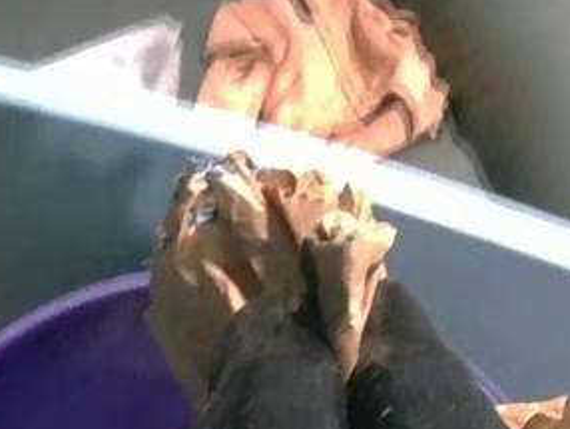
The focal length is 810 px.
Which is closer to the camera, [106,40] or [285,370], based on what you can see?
[285,370]

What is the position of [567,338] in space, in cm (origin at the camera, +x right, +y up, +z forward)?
(13.4, -6.0, 38.8)

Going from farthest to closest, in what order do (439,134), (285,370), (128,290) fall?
(439,134) → (128,290) → (285,370)

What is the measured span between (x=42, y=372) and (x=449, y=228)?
192 mm

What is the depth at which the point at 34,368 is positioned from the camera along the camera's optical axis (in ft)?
1.13

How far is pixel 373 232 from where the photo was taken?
0.09 meters

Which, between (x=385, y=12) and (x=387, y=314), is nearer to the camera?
(x=387, y=314)

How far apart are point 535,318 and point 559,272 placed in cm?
3.0

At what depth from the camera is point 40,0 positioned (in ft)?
2.79

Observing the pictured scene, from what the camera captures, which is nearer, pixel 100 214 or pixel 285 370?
pixel 285 370

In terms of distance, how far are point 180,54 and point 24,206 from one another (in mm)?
432

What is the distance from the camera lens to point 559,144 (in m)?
0.65

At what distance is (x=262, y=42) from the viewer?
0.79m

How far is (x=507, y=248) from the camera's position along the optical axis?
1.196ft

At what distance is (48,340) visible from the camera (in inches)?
13.47

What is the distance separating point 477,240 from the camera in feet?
1.20

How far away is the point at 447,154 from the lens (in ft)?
2.40

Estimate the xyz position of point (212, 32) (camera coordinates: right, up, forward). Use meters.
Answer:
(-0.072, 0.174, 0.797)

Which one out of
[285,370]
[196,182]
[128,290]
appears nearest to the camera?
[285,370]

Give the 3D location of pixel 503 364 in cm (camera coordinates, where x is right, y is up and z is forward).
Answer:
(10.9, -7.6, 40.6)

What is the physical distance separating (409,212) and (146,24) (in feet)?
1.75

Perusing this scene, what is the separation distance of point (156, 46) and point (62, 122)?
44.5 cm

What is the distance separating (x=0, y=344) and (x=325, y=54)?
0.54 metres
